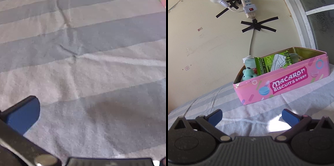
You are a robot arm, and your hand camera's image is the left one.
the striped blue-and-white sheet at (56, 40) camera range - 274mm
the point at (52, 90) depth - 214mm
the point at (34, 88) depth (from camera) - 221mm
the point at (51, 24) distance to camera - 305mm
